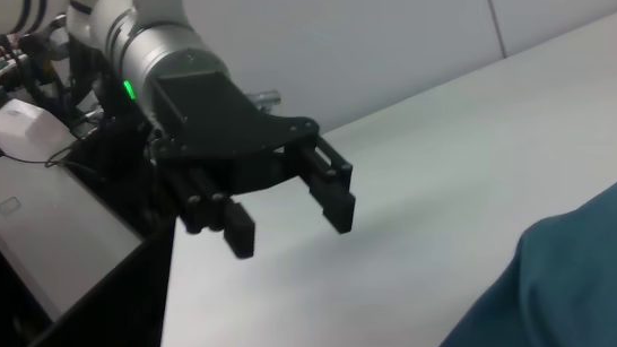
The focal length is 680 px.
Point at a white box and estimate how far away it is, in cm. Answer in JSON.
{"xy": [22, 128], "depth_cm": 163.6}
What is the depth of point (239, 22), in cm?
75.6
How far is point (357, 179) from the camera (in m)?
0.642
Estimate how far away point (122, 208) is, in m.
1.755
